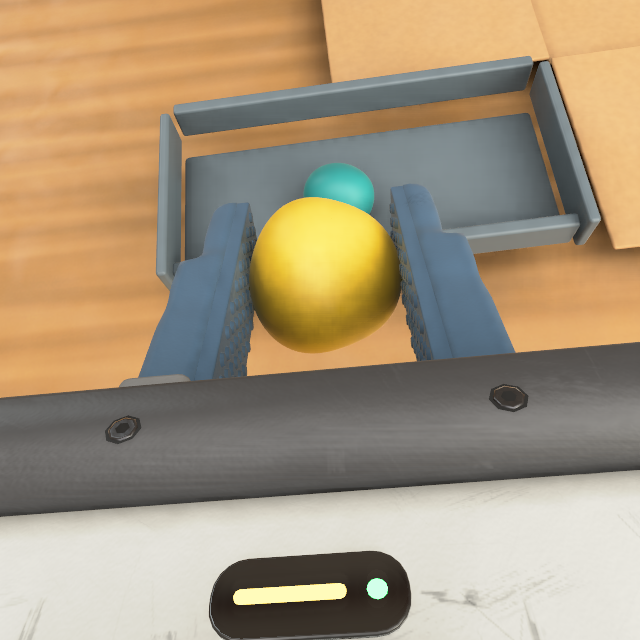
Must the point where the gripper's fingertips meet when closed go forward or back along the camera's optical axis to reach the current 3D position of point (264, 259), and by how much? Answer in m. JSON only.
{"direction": "back", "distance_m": 0.031}

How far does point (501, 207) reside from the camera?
324mm

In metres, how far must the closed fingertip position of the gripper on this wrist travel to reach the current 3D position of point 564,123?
0.21

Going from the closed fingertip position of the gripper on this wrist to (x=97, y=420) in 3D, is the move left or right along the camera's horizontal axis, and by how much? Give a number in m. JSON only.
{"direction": "left", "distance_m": 0.031}

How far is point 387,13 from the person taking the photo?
1.347ft

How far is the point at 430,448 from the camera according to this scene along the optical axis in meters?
0.07

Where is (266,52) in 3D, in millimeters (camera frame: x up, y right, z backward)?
(213, -43, -446)

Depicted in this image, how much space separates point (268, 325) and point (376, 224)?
0.04 metres

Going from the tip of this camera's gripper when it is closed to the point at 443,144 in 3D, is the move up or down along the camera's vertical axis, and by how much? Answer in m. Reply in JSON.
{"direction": "up", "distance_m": 0.081}

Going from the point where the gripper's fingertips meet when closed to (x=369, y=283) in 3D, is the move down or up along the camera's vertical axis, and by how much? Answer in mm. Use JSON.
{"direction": "down", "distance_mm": 19}

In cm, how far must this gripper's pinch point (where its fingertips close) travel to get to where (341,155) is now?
20.2

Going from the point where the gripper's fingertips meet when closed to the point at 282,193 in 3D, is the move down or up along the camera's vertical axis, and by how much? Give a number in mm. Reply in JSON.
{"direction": "up", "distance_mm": 50}

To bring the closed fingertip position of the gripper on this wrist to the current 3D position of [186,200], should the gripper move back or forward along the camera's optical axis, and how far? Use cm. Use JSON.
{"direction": "forward", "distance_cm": 18.5}

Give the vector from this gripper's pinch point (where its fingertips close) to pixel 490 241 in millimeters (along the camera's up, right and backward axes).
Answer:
(15, 91, -140)

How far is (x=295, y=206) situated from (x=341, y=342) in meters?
0.03

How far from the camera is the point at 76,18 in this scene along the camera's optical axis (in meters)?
0.48

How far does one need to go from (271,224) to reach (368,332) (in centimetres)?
3.5

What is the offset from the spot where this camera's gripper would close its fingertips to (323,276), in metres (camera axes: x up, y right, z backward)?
(-0.018, 0.000, 0.037)

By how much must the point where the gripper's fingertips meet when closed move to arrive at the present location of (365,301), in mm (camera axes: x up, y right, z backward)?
(-23, 10, 31)

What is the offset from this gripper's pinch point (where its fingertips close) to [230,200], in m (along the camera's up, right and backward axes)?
(0.046, -0.056, -0.182)
